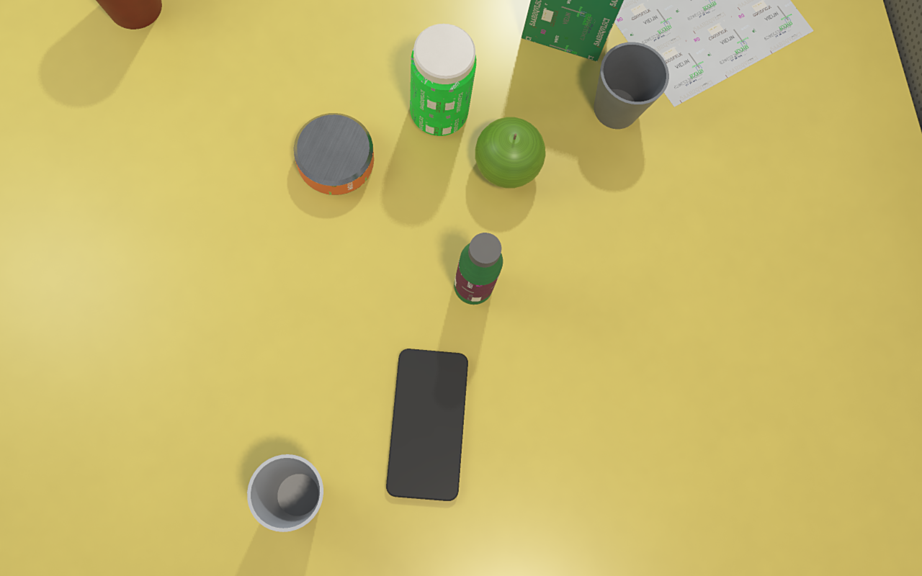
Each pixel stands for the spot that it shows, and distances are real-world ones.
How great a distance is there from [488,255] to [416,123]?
9.30 inches

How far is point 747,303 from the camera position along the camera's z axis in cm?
91.2

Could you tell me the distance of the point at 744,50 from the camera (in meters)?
0.995

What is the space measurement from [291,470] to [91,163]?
404 millimetres

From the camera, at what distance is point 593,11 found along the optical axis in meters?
0.891

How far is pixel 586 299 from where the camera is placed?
901mm

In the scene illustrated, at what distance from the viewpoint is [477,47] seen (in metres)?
0.972

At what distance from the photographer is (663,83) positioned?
0.889 meters

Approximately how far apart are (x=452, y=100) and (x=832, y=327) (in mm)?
482

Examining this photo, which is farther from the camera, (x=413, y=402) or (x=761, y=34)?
(x=761, y=34)

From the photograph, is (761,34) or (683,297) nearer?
(683,297)

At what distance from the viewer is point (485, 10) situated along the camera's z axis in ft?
3.233

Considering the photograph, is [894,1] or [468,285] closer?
[468,285]

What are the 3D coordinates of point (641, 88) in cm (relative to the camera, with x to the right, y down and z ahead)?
(20.5, -22.6, 94.2)

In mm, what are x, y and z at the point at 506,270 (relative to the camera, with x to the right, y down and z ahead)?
(49, -19, 903)

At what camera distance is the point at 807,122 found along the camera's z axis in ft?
3.202

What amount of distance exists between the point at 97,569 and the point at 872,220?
90.2 centimetres
